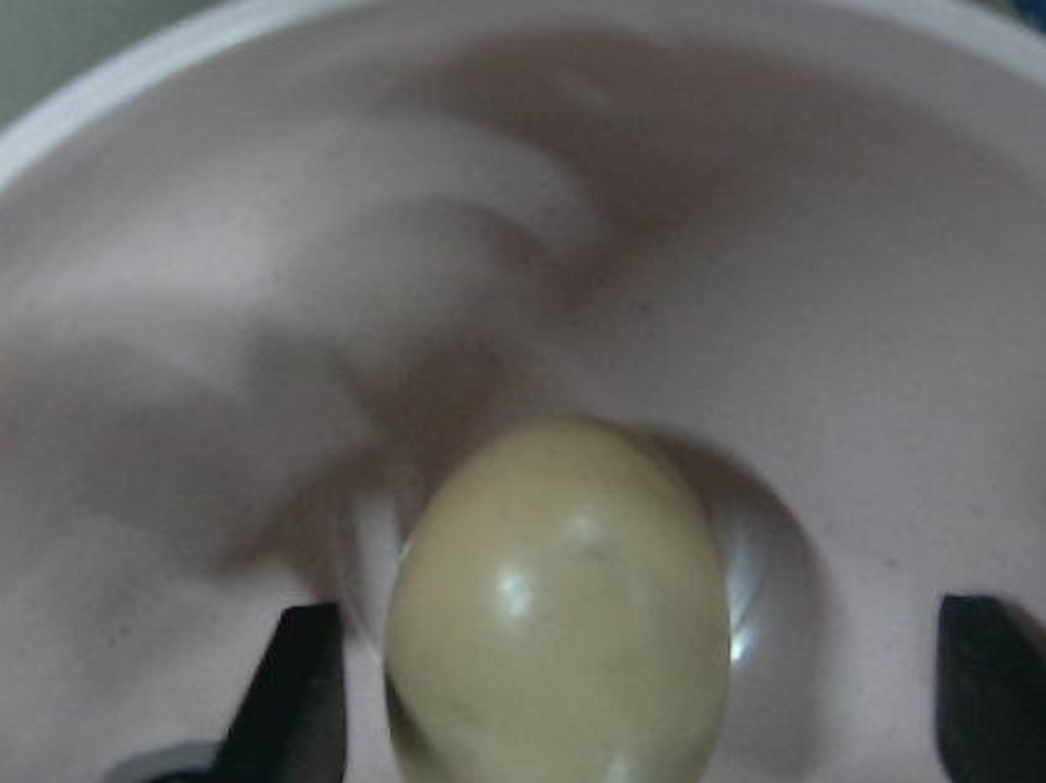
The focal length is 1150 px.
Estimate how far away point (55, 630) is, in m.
0.138
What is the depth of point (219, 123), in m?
0.116
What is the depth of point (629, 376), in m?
0.156
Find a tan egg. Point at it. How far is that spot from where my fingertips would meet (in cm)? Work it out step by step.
Where the fingertips would meet: at (630, 649), depth ~ 16.0 cm
Tan egg: at (560, 605), depth ~ 12.8 cm
Ahead = object depth - fingertip depth = 12.8 - 16.0 = -3.2 cm
Right of the fingertips ~ -1.0 cm
Down from the fingertips ~ -1.6 cm
Distance = sqrt(ahead**2 + right**2 + down**2) = sqrt((-3.2)**2 + (-1.0)**2 + (-1.6)**2) = 3.7 cm
